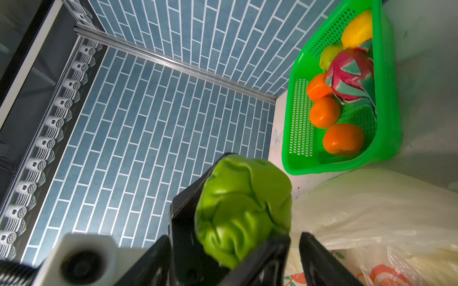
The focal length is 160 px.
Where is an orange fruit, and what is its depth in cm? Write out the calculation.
Location: (344, 136)
Opposite edges: (342, 155), (344, 124)
Size in pixels = √((344 − 342)² + (155 − 124)²) = 31 px
True size ≈ 6.3 cm
Distance from the camera = focal length × true size / size in pixels = 160 × 6.3 / 31 = 32.5 cm
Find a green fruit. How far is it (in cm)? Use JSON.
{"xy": [330, 53], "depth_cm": 42.6}
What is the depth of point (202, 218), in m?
0.097
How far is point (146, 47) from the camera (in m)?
0.739
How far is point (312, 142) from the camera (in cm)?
47.2
